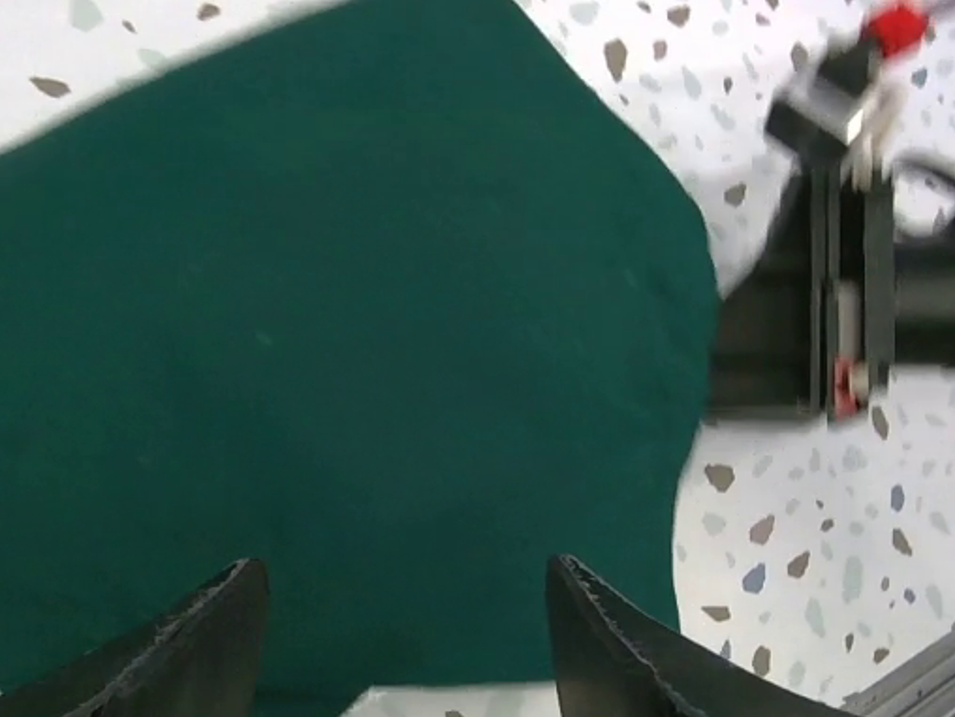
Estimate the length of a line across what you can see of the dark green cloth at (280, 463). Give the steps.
Actual span ≈ 25.7 cm
Edge pixels: (134, 90), (367, 684)
Span in the image = sqrt((367 - 134)^2 + (684 - 90)^2) = 638 px
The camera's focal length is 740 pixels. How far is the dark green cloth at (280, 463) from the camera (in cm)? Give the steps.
Distance from the camera = focal length * actual span / span in the image = 740 * 25.7 / 638 = 29.8 cm
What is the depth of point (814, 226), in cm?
28.1
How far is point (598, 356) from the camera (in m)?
0.345
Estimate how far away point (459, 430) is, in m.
0.315
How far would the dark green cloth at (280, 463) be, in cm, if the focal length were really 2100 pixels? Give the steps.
Distance from the camera = focal length * actual span / span in the image = 2100 * 25.7 / 638 = 84.6 cm
